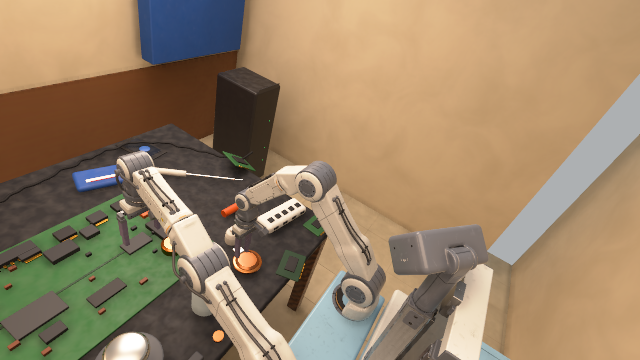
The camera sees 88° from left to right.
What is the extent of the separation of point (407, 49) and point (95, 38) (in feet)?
6.56

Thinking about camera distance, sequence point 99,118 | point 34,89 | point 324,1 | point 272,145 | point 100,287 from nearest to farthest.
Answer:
point 100,287
point 34,89
point 99,118
point 324,1
point 272,145

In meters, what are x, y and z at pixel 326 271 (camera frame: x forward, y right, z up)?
(2.394, 0.047, -0.664)

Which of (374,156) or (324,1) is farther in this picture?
(374,156)

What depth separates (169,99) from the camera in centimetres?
268.2

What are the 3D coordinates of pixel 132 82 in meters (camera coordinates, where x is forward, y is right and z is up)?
(2.327, -1.323, 0.688)

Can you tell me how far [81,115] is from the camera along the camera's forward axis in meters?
2.14

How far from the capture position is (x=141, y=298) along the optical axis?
1.14 metres

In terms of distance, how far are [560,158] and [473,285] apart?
2021mm

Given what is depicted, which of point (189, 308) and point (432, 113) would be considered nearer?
point (189, 308)

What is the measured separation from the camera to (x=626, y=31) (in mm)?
1741

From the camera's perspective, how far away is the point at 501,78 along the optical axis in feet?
6.94

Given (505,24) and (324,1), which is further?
(324,1)

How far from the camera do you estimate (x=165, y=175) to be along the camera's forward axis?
5.428 feet

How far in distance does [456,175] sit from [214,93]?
225.6cm

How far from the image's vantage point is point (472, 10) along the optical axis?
2.04 meters

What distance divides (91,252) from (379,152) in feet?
6.97

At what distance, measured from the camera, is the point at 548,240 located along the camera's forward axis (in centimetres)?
254.1

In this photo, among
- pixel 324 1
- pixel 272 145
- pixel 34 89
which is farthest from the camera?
pixel 272 145

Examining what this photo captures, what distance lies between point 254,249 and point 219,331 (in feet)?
1.27

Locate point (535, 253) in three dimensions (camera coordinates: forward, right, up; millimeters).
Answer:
(2634, 1721, -587)

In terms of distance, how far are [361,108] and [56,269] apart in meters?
2.19

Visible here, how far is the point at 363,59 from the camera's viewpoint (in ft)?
8.25
